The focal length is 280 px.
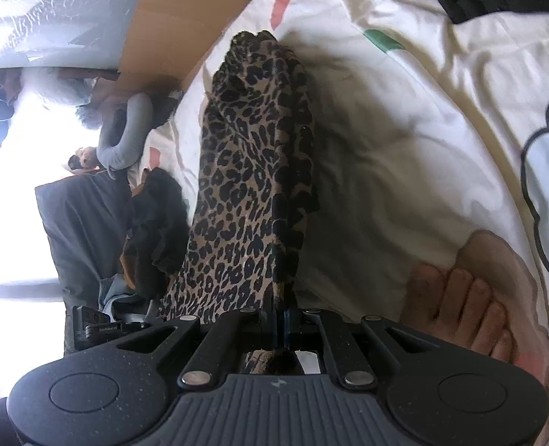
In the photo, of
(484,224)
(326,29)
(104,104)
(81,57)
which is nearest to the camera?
(484,224)

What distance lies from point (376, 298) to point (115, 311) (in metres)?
0.786

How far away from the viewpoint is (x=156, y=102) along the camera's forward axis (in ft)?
2.587

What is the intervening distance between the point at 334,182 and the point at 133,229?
59.5 cm

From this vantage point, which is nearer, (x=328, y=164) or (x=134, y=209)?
(x=328, y=164)

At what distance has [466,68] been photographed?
0.131m

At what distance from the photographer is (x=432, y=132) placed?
164 millimetres

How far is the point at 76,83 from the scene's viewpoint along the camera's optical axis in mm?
653

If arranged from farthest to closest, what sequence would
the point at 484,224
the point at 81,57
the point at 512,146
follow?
the point at 81,57
the point at 484,224
the point at 512,146

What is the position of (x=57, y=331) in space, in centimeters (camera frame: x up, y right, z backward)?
(-46.2, -95.9, -85.7)

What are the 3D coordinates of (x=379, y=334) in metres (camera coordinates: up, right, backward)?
(-0.033, 0.031, -0.074)

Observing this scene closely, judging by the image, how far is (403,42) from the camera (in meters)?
0.169

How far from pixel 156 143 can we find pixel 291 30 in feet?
1.857

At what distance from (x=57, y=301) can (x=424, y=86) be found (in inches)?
50.79

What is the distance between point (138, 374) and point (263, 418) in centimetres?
3.1

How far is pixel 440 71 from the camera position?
0.483 ft

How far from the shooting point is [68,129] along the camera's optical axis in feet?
2.593

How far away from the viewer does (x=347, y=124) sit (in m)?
0.235

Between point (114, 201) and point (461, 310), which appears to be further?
point (114, 201)

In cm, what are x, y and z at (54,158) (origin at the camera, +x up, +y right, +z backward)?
(26.8, -88.0, -82.4)

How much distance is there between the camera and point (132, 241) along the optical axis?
23.69 inches

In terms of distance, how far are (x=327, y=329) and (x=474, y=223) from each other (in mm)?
135

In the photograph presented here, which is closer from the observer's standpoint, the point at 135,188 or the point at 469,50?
the point at 469,50
